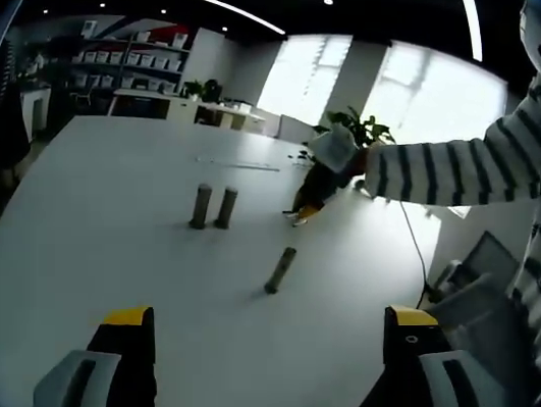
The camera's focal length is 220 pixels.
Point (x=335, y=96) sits 2.812 meters from the camera.
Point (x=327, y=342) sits 0.200 meters from the camera.
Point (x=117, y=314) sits 0.076 meters from the camera.
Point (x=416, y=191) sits 0.323 meters from the camera.
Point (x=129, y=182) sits 0.340 meters from the camera.
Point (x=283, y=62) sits 3.685 meters from the camera.
